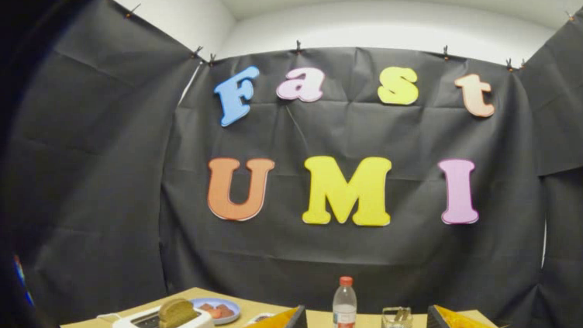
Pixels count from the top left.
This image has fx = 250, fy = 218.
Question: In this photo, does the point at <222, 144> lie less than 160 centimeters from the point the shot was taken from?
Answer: yes

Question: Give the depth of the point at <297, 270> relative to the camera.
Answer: Around 88.4 centimeters.

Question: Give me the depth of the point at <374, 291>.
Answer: The depth is 78.9 centimeters.

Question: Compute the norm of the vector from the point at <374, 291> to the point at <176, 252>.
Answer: It's about 88.5 centimeters.

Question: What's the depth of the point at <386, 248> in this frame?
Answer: Roughly 83.1 centimeters.

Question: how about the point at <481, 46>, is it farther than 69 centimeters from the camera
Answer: yes

